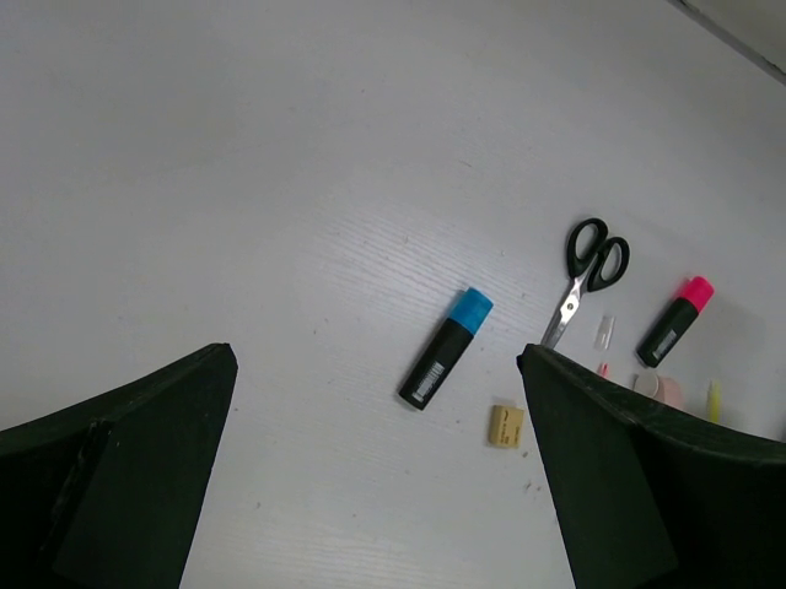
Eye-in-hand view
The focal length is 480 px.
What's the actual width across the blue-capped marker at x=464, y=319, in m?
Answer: A gripper closing on the blue-capped marker at x=464, y=319 needs an opening of about 0.026 m.
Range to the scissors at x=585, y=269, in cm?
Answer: In camera coordinates, the scissors at x=585, y=269 has a depth of 43.4 cm.
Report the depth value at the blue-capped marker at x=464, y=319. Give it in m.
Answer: From the viewpoint of this photo, the blue-capped marker at x=464, y=319 is 0.382 m away.
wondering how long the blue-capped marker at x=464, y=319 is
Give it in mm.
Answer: A ruler laid along the blue-capped marker at x=464, y=319 would read about 105 mm.
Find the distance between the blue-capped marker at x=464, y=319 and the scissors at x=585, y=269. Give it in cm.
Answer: The 3D distance between the blue-capped marker at x=464, y=319 and the scissors at x=585, y=269 comes to 13.5 cm.
